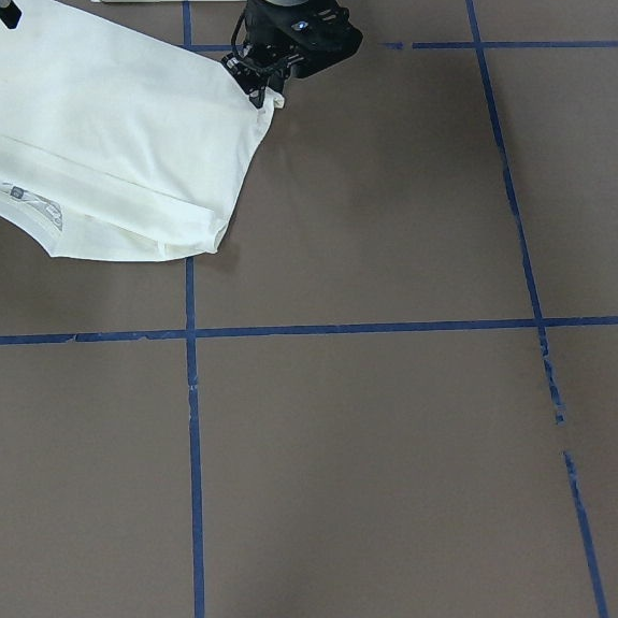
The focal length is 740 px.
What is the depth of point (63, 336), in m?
0.823
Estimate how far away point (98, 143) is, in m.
0.923
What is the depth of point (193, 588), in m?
0.722
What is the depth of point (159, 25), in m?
1.013
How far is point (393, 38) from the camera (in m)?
1.017
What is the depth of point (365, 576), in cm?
73.7
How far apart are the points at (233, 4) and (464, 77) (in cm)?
33.2
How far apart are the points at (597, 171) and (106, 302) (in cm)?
63.7
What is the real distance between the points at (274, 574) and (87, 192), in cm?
47.4
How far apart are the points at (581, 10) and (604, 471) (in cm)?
64.5
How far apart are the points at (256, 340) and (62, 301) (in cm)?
22.4
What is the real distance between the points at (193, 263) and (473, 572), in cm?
43.9
